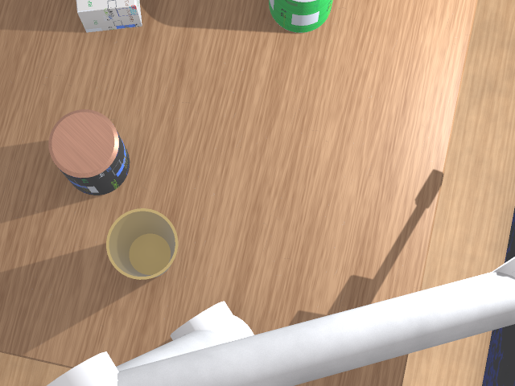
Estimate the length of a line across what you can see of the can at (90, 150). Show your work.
Actual size ≈ 7.0 cm
Edge pixels: (62, 172), (116, 132)
Size in pixels = √((116 − 62)² + (172 − 132)²) = 67 px
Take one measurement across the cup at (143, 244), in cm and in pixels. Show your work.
Actual size ≈ 7.5 cm
Edge pixels: (106, 244), (177, 244)
Size in pixels = 177 − 106 = 71 px
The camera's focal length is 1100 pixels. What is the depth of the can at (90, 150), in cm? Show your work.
Distance from the camera = focal length × actual size / size in pixels = 1100 × 7.0 / 67 = 114.9 cm
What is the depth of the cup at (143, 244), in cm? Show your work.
Distance from the camera = focal length × actual size / size in pixels = 1100 × 7.5 / 71 = 116.2 cm
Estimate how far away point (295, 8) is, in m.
1.206
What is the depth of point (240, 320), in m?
1.194
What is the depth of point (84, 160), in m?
1.147
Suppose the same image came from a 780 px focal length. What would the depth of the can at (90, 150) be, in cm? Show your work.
Distance from the camera = focal length × actual size / size in pixels = 780 × 7.0 / 67 = 81.5 cm
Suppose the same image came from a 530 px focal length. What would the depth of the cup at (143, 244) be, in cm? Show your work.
Distance from the camera = focal length × actual size / size in pixels = 530 × 7.5 / 71 = 56.0 cm
